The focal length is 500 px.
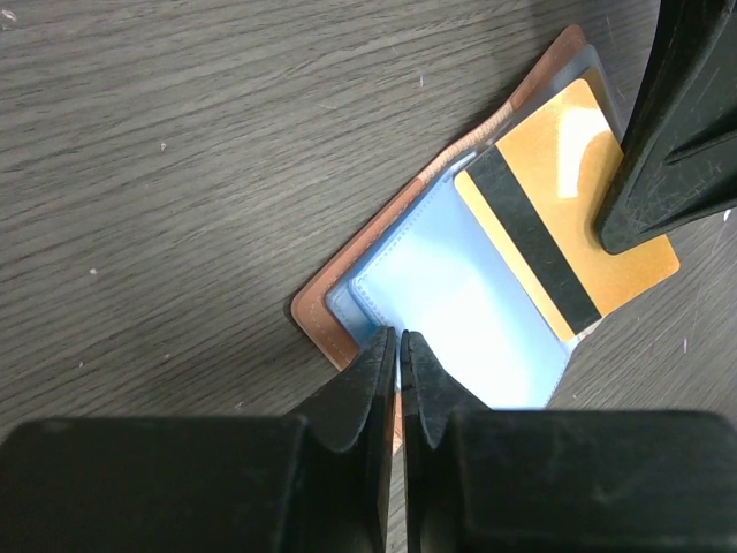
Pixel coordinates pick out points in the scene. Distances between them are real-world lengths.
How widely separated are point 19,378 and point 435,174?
0.121 metres

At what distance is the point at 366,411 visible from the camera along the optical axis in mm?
84

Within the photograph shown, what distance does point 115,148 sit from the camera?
0.115 metres

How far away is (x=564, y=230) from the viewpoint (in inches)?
6.83

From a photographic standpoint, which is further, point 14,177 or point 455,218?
point 455,218

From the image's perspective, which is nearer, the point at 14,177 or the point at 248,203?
the point at 14,177

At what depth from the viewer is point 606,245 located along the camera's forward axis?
171 mm

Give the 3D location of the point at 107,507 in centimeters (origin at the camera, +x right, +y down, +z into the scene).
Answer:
(-1.6, 1.4, 3.2)

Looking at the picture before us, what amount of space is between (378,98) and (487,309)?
77mm

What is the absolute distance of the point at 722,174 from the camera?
0.507 ft

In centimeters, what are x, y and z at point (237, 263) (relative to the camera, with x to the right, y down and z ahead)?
(-3.4, -0.3, 13.1)

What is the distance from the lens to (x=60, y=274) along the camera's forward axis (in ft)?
0.367

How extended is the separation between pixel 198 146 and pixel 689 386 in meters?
0.284

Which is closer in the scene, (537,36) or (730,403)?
(537,36)

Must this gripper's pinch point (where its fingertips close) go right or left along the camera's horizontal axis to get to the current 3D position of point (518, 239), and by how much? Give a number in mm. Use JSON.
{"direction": "right", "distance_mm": 44}

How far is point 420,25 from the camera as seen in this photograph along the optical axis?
0.153m

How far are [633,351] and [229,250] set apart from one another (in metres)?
0.201

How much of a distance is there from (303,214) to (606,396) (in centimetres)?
17.3

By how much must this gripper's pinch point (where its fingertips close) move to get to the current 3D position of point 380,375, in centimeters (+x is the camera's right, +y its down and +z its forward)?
(-0.6, 0.2, -4.4)

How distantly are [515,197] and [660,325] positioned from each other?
5.46 inches

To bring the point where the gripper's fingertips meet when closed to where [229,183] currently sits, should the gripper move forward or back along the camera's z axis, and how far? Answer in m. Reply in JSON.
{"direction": "back", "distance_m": 0.021}

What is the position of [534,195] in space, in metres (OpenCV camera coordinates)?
(0.057, -0.028, 0.168)

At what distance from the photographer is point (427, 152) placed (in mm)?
159

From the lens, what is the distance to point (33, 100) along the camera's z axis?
10.7 cm

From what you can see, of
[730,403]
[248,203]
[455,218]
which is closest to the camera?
[248,203]

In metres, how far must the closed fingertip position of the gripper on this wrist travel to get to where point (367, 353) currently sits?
0.031

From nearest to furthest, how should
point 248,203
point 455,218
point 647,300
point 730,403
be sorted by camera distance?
1. point 248,203
2. point 455,218
3. point 647,300
4. point 730,403
